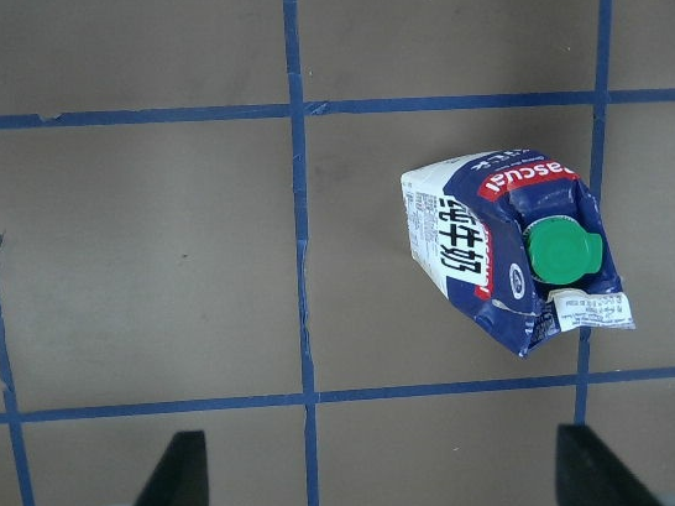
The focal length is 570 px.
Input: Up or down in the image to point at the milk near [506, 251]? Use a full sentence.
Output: In the wrist camera frame, the gripper points at the milk near [506, 251] by going up.
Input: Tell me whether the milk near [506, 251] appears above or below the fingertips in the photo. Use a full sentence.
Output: In the photo, the milk near [506, 251] is above the fingertips.
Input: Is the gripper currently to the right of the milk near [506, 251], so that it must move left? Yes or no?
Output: No
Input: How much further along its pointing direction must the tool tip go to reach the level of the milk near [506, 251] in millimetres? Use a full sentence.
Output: Ignoring sideways offset, the milk near [506, 251] is ahead of the fingertips along the gripper's pointing direction by 134 mm.
